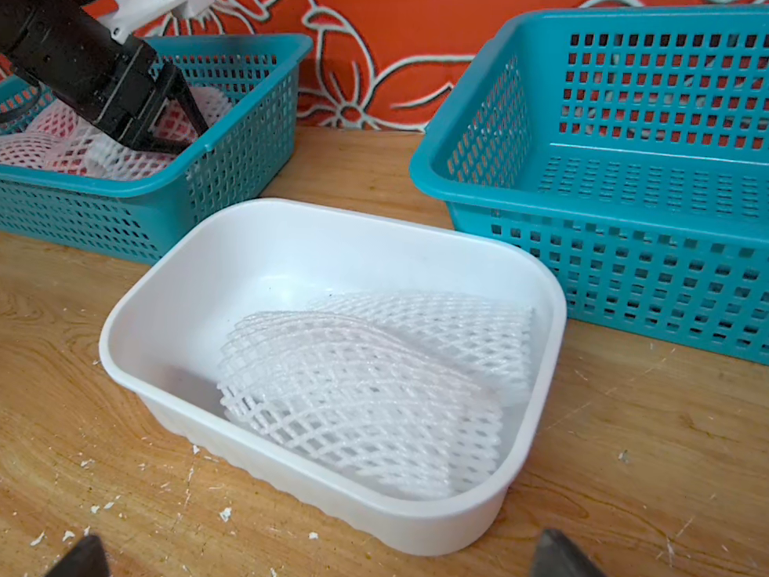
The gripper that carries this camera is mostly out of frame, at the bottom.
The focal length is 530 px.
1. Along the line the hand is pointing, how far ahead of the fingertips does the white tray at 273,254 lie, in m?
0.304m
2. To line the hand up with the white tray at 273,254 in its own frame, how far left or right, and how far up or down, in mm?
Left by 41mm; down by 91mm
